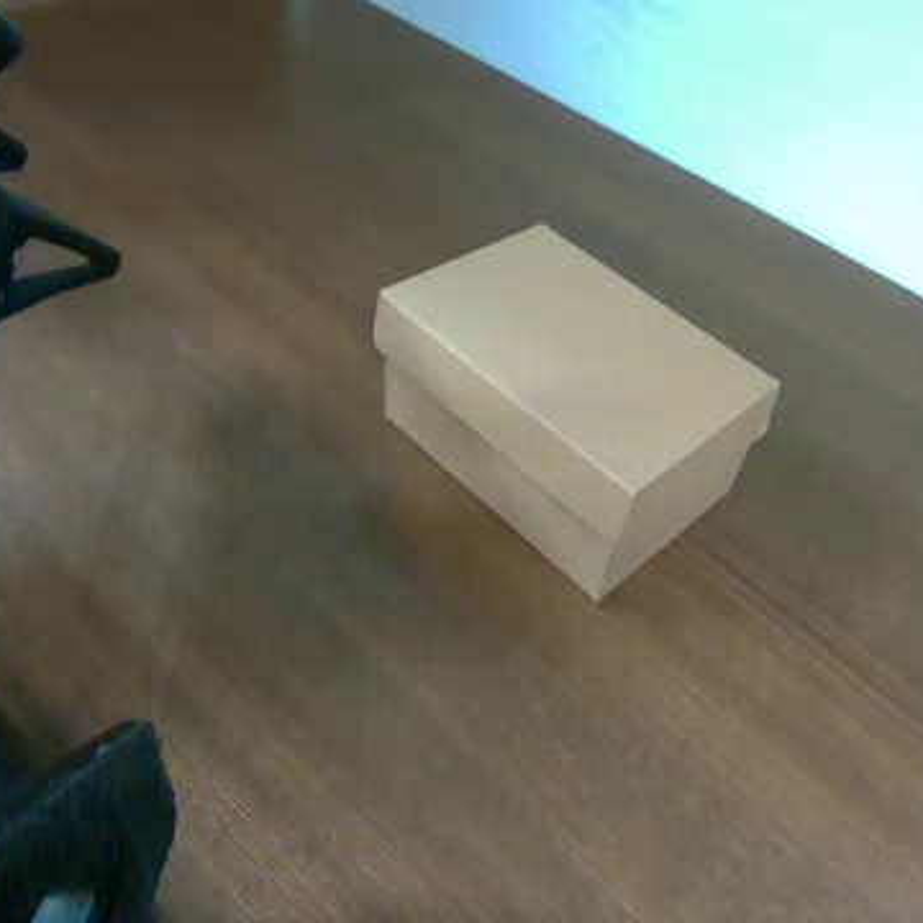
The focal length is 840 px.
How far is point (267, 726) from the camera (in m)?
0.40
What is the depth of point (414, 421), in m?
0.53
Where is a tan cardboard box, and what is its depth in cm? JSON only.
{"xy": [585, 408], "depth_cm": 43.9}
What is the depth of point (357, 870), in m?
0.37
